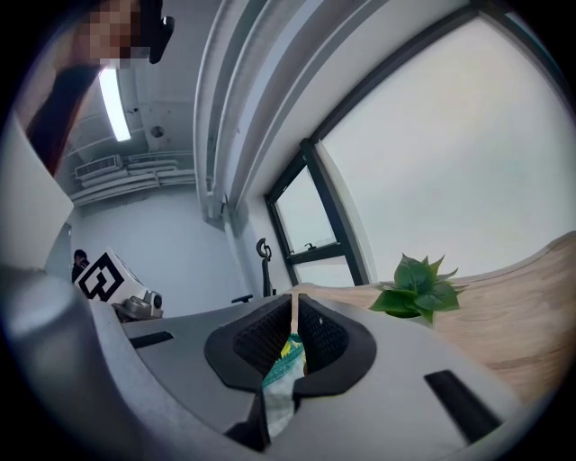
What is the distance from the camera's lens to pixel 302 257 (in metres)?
1.391

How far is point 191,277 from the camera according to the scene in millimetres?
1802

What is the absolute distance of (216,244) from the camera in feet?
7.110

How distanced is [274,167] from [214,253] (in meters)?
1.774

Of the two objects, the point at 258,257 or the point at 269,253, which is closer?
the point at 269,253

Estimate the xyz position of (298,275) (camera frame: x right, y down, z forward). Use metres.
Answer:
(0.058, 0.552, 1.553)

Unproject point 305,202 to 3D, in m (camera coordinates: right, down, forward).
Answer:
(0.111, -0.241, 1.230)

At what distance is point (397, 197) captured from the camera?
63.6cm

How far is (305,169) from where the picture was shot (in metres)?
1.130

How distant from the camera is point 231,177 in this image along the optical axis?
151.6 cm

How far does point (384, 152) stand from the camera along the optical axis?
0.629 m

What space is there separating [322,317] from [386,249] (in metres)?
0.871

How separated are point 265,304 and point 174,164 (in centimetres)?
295.1

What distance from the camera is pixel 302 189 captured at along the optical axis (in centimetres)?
122.0

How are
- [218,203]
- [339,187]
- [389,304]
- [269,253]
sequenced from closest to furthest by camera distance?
1. [389,304]
2. [339,187]
3. [269,253]
4. [218,203]

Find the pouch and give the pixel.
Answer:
(286, 352)

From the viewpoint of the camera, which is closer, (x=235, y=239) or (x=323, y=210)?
(x=323, y=210)

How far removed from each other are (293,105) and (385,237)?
97.3 cm
